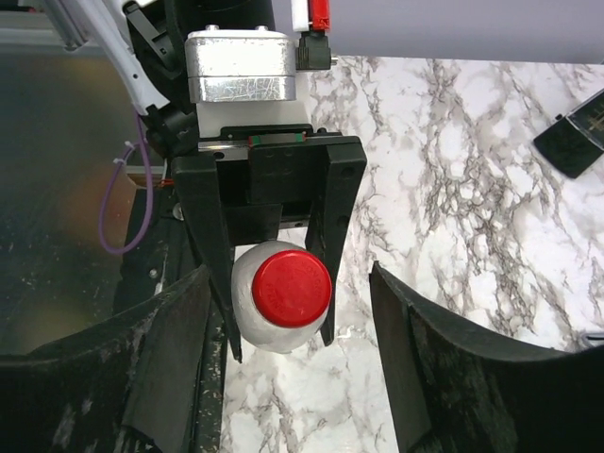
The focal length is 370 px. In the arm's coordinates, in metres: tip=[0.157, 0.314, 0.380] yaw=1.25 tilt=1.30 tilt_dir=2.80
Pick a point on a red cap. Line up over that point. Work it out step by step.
Red cap: pixel (293, 282)
Going straight down, the gripper lands at: (289, 277)
Error right in the image ~ 0.001 m
Error up in the image ~ -0.003 m
Image right, in the arm's axes = (cos(yaw), sin(yaw)) = (cos(1.25), sin(1.25)) = (0.315, 0.949)
Image up, in the arm's axes = (-sin(yaw), cos(yaw)) = (-0.949, 0.315)
Move = error right * image right + error up * image up = 0.001 * (0.315, 0.949) + (-0.003) * (-0.949, 0.315) = (0.003, 0.000) m
Target = tip + move = (0.157, 0.314) + (0.003, 0.000) = (0.160, 0.314) m
Distance to move = sqrt(0.003**2 + 0.000**2) = 0.003 m
Lined up to begin with (within 0.02 m)? 0.003 < 0.02, so yes
